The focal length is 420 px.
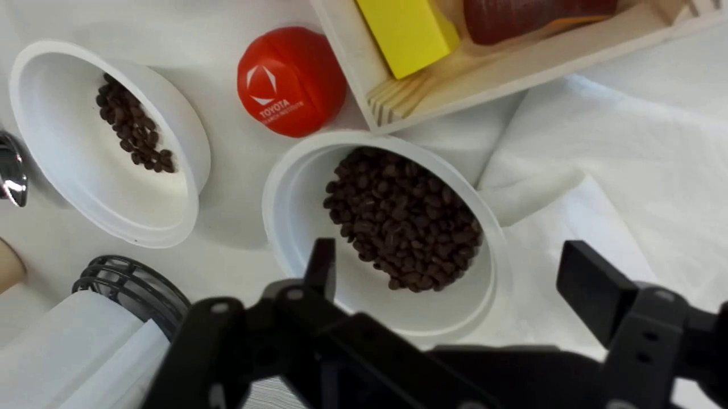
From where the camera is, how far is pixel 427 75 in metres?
0.221

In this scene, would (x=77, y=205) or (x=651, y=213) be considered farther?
(x=77, y=205)

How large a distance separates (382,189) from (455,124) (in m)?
0.057

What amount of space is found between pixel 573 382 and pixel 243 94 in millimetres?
204

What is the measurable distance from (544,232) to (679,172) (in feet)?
0.212

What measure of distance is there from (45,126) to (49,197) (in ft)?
0.604

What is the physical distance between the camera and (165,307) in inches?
17.33

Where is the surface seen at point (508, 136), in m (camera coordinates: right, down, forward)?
(0.075, -0.038, 0.223)

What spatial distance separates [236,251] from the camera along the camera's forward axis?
0.380m

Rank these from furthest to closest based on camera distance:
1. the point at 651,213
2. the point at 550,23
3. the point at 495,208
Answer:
the point at 495,208 → the point at 651,213 → the point at 550,23

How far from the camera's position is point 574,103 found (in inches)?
7.78

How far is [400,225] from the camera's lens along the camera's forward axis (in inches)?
10.12

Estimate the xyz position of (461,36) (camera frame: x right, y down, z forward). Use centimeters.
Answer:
(4.7, -8.5, 20.9)

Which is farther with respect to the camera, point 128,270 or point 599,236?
point 128,270

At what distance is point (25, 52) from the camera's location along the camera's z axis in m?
0.264

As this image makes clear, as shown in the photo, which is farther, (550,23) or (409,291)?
(409,291)

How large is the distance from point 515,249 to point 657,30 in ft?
0.412

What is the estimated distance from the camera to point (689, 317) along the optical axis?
110 millimetres

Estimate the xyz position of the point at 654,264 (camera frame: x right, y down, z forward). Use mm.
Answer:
(149, 30, 216)

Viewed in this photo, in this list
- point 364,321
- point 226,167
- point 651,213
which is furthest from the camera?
point 226,167

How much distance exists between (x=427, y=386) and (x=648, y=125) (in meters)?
0.178

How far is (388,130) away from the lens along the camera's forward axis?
0.188m

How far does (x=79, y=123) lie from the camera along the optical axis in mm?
332
